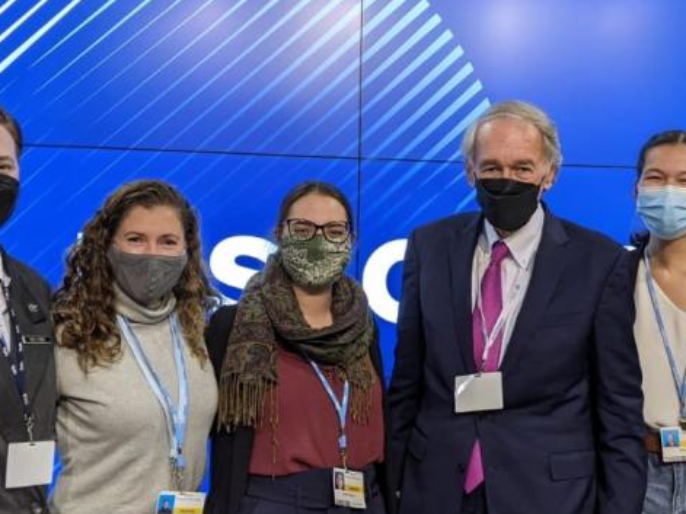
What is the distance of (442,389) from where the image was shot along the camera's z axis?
2.06 metres

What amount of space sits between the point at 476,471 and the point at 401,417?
0.27m

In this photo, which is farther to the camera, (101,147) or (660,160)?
(101,147)

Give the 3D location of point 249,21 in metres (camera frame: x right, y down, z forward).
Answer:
(-0.34, -0.88, 3.38)

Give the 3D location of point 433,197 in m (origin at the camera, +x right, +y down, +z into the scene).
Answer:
(0.35, -0.23, 3.36)

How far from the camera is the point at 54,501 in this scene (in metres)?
1.97

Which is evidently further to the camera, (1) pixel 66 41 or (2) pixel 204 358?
(1) pixel 66 41

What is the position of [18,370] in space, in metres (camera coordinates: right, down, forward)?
(-0.67, 0.24, 1.86)

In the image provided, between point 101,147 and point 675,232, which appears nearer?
point 675,232

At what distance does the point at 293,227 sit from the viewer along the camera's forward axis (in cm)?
213

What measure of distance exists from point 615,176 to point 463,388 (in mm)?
1684

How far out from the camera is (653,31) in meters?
3.38

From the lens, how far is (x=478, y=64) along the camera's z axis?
3.40 meters

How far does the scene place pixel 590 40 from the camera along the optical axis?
3393 millimetres

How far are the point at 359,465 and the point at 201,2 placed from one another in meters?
2.04

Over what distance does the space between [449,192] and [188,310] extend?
4.90ft

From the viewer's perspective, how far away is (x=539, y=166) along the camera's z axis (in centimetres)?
208

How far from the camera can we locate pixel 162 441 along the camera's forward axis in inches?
78.2

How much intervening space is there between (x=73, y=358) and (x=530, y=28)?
224 centimetres

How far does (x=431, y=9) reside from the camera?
11.1 feet

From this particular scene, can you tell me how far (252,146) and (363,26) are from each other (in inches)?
24.4
